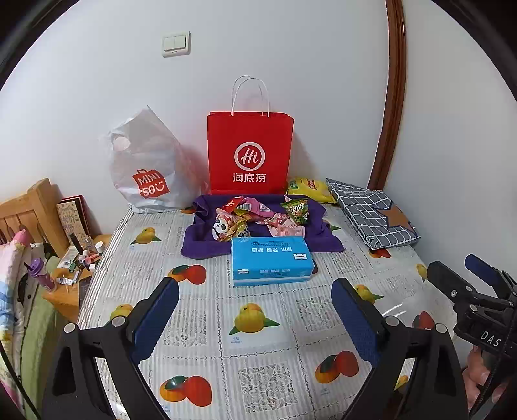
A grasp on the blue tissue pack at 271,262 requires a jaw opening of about 4 inches.
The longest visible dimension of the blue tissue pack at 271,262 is 6 inches.
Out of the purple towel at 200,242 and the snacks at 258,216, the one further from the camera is the snacks.
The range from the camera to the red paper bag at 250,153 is 21 inches.
